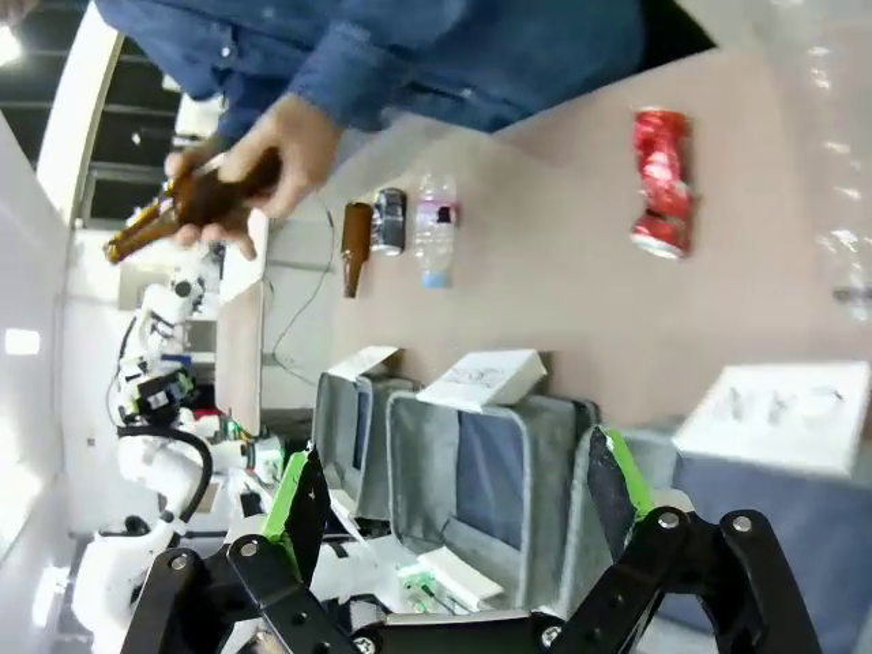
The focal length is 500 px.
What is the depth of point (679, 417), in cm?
40.4
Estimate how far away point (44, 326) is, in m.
3.537
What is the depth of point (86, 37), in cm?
328.8
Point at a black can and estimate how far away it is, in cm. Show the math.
Location: (388, 210)
Edges: (387, 255), (390, 188)
Span in the image = sqrt((390 - 387)**2 + (255 - 188)**2) = 67 px
Physical span ~ 11.8 cm
Distance from the camera = focal length * physical span / span in the image = 500 * 11.8 / 67 = 88.1 cm
